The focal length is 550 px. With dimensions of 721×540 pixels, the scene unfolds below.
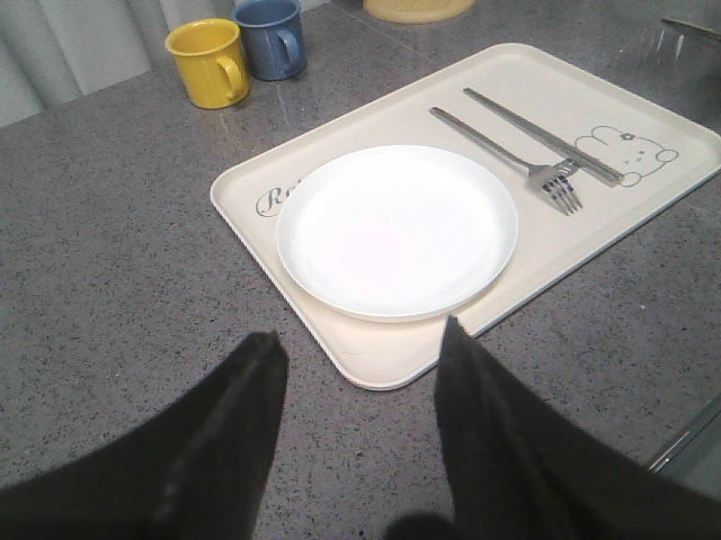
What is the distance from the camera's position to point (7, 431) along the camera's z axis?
14.05 inches

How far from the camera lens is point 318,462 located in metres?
0.32

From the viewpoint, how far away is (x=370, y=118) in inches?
21.63

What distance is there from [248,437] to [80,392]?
0.33 metres

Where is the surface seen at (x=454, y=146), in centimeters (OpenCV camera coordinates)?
(8.5, -9.0, 50.7)

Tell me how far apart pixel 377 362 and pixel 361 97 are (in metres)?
0.32

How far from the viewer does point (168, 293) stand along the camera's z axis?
42.3cm

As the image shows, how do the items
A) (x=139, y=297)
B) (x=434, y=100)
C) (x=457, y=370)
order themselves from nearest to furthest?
1. (x=457, y=370)
2. (x=139, y=297)
3. (x=434, y=100)

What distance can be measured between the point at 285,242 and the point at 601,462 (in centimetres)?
36.4

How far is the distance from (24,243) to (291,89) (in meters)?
0.30

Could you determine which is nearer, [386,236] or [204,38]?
[386,236]

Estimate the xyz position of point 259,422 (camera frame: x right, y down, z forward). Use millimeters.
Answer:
(-19, 33, 102)

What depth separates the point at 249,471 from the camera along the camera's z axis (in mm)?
96

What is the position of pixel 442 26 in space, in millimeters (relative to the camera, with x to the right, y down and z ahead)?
(98, -265, 672)

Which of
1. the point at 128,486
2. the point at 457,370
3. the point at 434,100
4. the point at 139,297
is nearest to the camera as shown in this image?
the point at 128,486

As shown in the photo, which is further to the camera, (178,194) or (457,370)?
(178,194)

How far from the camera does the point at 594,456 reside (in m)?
0.07

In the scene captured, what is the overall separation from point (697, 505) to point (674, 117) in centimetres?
50.9

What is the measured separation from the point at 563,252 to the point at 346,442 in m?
0.21

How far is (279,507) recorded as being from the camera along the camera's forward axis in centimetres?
30.8

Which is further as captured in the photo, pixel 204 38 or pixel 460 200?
pixel 204 38

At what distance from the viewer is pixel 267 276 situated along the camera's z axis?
42.3 centimetres

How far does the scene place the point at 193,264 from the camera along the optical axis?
440mm
